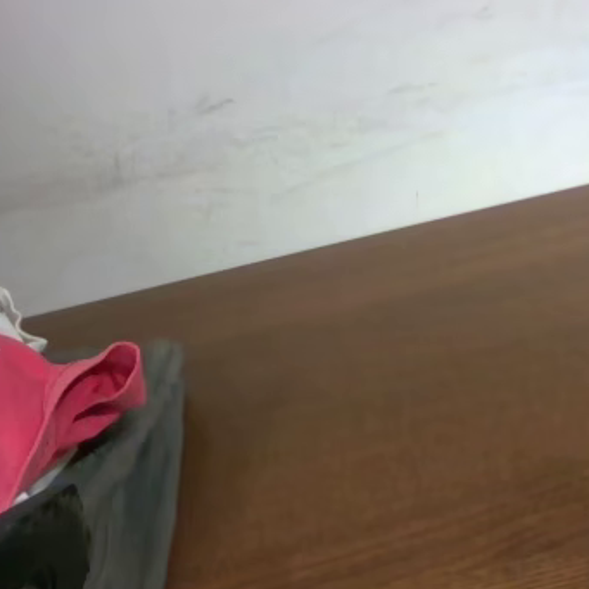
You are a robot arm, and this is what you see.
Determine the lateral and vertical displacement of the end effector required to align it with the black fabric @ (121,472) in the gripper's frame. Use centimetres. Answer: left: 13.5cm, down: 14.6cm
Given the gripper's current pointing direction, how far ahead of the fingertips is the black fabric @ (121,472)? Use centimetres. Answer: approximately 17.1cm
